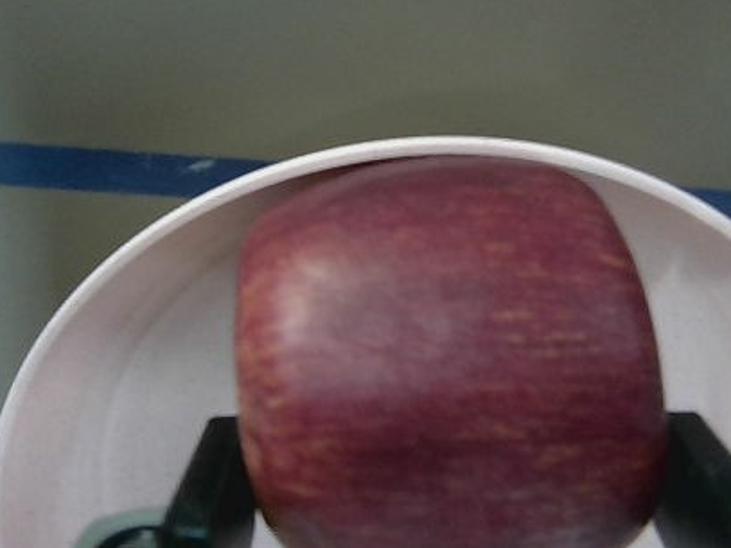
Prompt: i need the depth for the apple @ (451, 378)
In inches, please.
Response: 5.0 inches

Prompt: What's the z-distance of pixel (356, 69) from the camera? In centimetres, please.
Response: 17.4 centimetres

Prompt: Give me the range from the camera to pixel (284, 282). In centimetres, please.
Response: 13.4 centimetres

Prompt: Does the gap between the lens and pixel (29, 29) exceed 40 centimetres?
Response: No

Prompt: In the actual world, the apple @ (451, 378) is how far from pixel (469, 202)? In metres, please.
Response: 0.028 metres

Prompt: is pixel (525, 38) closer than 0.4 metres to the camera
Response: Yes

